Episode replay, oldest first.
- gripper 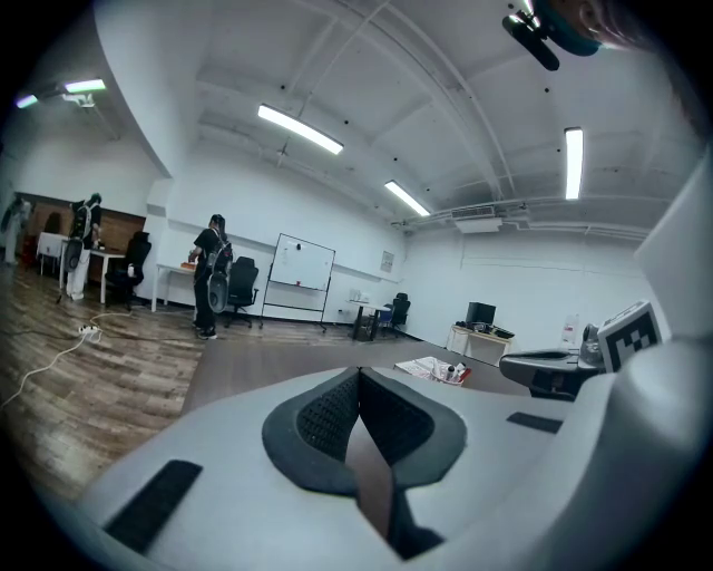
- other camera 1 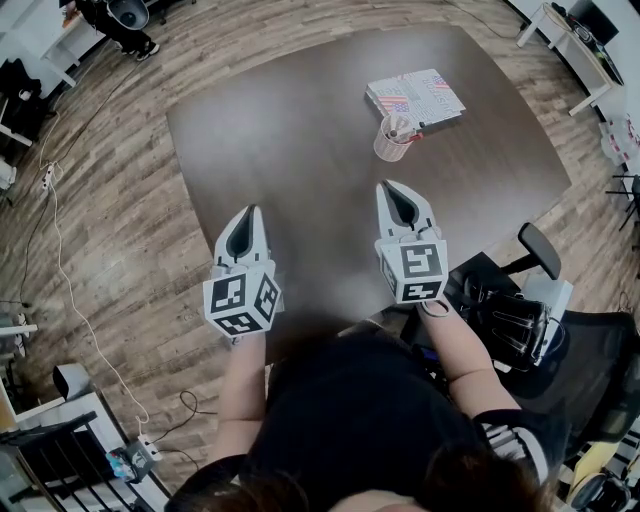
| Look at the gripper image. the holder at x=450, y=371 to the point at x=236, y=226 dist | 11.2 ft. |
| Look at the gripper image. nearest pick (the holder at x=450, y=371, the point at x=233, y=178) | The holder at x=450, y=371. |
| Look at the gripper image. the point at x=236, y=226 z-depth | 8.2 ft. |
